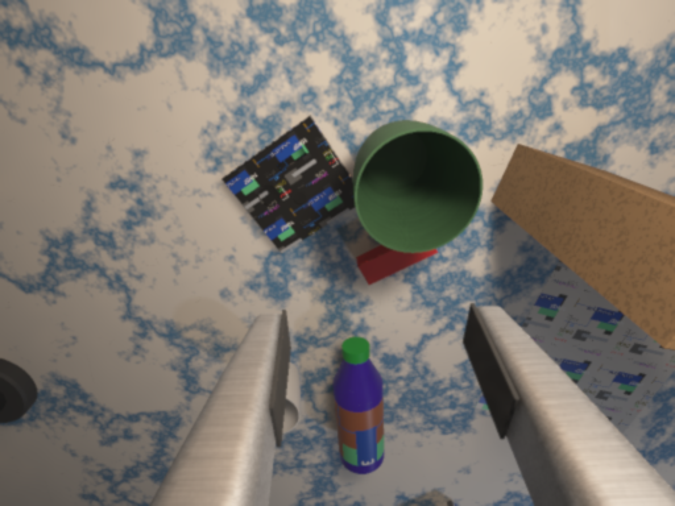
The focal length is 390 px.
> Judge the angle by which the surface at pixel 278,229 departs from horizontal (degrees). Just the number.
0
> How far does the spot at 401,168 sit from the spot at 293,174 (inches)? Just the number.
3.9
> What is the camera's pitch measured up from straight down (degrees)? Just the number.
25
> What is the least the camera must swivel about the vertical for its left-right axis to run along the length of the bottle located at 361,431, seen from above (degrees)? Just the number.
86
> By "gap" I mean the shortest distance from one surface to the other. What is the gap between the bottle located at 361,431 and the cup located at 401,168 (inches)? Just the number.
6.1
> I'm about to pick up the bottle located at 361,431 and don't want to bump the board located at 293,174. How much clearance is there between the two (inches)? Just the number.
4.7
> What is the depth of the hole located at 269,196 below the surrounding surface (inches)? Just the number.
0.2
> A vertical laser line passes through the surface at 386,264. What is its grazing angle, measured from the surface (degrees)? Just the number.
90
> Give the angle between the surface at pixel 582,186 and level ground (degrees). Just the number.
90
